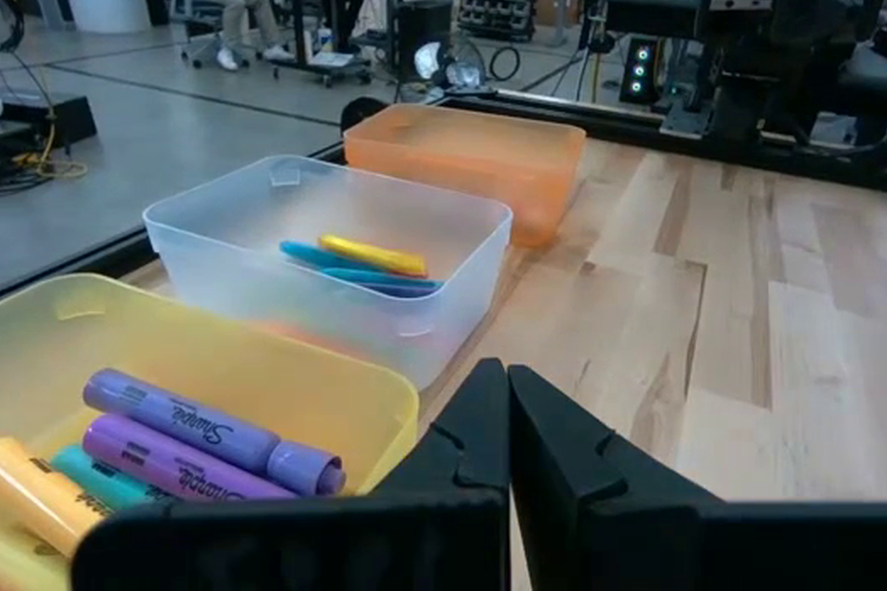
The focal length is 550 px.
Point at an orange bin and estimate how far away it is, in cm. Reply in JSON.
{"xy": [447, 139], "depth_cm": 53.8}
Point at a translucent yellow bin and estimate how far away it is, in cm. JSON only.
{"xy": [7, 364], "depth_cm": 22.5}
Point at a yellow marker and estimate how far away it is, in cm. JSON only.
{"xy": [398, 261], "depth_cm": 36.8}
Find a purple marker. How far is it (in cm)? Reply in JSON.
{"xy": [297, 464], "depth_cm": 20.1}
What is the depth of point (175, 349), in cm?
24.2
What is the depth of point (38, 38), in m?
5.173
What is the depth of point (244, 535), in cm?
3.6
